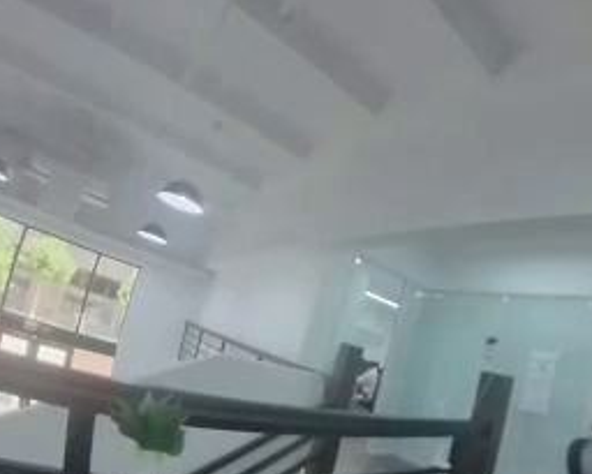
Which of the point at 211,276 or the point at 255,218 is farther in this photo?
the point at 211,276

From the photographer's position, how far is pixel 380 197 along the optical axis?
3.271 meters

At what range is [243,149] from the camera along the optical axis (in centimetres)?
566.1

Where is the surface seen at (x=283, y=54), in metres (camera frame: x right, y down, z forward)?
(-0.239, -1.931, 3.888)

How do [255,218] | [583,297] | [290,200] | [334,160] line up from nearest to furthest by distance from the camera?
1. [583,297]
2. [334,160]
3. [290,200]
4. [255,218]

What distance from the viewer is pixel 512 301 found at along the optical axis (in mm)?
3663

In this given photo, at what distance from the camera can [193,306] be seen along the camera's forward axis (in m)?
7.576

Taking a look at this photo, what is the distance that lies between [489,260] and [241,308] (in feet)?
12.770

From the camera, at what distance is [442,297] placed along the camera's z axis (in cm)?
468.1

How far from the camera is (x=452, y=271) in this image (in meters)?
4.655

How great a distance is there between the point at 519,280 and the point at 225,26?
4.398 m

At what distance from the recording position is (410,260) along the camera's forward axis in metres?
4.803

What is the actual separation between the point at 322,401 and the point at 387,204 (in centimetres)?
185.1

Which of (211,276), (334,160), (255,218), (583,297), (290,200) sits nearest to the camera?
(583,297)

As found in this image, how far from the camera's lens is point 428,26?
9.359 ft

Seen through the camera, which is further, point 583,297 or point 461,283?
point 461,283

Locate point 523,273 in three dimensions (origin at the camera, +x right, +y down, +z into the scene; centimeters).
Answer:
(271.6, 36.5, 364.9)

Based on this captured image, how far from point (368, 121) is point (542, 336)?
330.1 cm

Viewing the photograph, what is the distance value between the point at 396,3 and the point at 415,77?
2.784ft

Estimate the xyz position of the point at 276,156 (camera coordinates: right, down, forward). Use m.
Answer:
(-0.313, -1.183, 5.552)

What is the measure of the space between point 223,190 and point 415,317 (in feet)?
13.297

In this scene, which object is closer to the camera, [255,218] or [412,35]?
[412,35]

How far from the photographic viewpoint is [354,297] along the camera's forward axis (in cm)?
442.2
